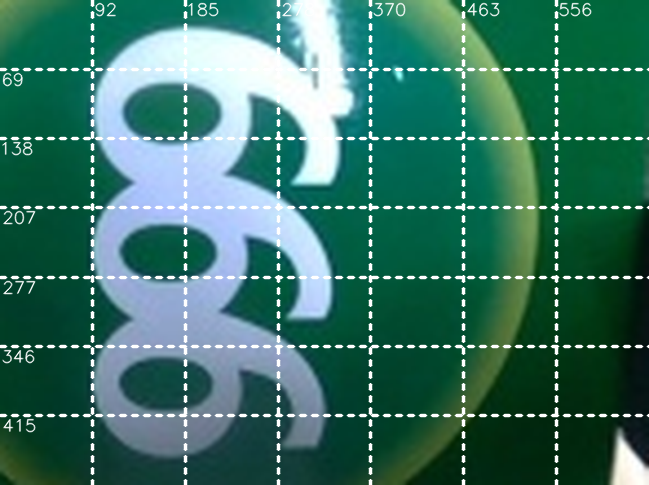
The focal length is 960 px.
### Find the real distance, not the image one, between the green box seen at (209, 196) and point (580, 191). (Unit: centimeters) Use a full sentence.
A string stretched from the green box seen at (209, 196) to point (580, 191) would measure 3 centimetres.

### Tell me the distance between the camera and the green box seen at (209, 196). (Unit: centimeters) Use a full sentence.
From the viewpoint of this photo, the green box seen at (209, 196) is 8 centimetres away.

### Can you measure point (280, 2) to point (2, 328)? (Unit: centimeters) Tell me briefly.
The distance separating point (280, 2) and point (2, 328) is roughly 4 centimetres.

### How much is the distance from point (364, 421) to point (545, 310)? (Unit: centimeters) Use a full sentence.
Point (545, 310) lies at a distance from point (364, 421) of about 2 centimetres.

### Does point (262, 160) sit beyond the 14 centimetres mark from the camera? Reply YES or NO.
NO.

